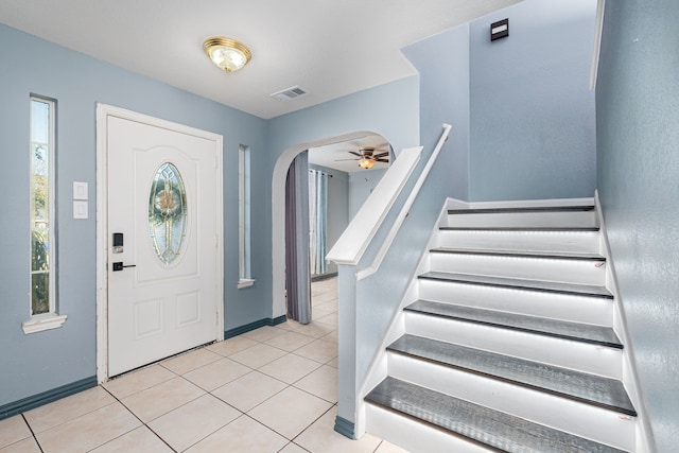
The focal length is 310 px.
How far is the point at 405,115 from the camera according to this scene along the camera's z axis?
2619mm

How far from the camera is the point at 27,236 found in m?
2.04

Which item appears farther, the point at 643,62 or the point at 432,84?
the point at 432,84

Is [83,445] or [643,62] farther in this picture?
[83,445]

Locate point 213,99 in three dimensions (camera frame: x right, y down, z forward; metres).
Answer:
(-1.26, -1.28, 3.09)

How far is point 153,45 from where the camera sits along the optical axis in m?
2.15

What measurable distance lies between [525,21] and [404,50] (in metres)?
2.46

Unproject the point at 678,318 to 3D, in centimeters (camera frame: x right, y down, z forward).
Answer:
(89, 24, 81)

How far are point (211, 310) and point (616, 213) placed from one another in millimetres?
3269

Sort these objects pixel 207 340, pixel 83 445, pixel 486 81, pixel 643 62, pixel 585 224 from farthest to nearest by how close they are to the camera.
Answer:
1. pixel 486 81
2. pixel 207 340
3. pixel 585 224
4. pixel 83 445
5. pixel 643 62

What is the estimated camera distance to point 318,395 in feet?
7.23

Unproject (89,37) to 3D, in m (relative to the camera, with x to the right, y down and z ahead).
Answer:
(-1.68, -1.27, 2.07)

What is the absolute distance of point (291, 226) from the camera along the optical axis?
4008 millimetres

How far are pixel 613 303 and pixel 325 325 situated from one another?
2.80 metres

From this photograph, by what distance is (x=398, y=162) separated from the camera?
2285mm

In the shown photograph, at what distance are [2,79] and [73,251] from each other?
1170 mm

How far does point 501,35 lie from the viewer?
12.4ft

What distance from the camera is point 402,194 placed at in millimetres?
2326

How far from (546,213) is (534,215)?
93 mm

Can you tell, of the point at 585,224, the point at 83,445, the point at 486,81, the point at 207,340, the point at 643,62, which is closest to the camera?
the point at 643,62

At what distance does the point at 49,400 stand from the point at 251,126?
290 centimetres

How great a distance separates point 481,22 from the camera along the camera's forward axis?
13.0ft

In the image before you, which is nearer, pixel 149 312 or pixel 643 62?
pixel 643 62
